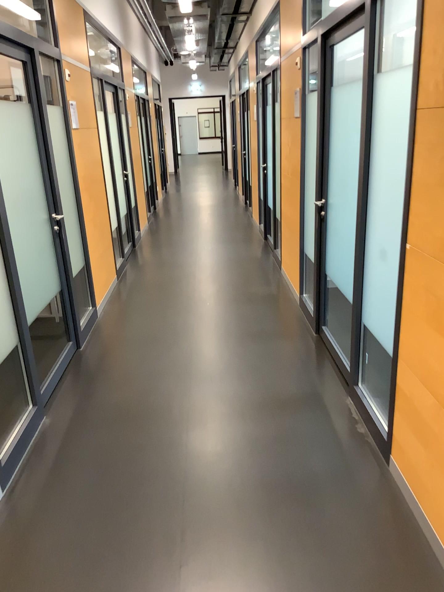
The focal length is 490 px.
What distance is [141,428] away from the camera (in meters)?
2.70

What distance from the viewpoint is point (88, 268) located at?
13.6 ft

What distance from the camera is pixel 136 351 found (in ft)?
11.8

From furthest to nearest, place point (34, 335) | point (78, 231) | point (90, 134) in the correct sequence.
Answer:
1. point (90, 134)
2. point (78, 231)
3. point (34, 335)

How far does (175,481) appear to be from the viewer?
7.49 ft

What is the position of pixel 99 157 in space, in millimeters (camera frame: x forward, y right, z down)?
(4688, -1161, -1262)

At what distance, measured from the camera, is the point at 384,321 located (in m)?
2.32

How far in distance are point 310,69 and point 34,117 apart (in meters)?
2.01

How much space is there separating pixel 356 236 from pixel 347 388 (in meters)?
0.97

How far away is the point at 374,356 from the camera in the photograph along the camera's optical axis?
312 centimetres

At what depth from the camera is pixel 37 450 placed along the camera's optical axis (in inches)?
99.9

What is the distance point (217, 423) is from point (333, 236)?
2182mm

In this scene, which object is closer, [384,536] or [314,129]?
[384,536]

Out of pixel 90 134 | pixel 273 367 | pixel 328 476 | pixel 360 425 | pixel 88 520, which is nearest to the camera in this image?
pixel 88 520

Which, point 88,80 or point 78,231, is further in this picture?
point 88,80

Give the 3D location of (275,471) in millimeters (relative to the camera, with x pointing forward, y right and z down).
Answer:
(2305, 254, 855)

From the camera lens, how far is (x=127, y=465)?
2.41 meters

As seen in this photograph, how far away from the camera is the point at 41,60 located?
10.4ft

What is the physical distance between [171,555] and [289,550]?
0.45 meters

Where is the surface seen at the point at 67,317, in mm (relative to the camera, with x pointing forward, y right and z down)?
(3561, -1116, 198)

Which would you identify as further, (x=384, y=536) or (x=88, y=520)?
(x=88, y=520)

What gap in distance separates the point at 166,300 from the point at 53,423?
202 centimetres

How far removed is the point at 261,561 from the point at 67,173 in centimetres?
287
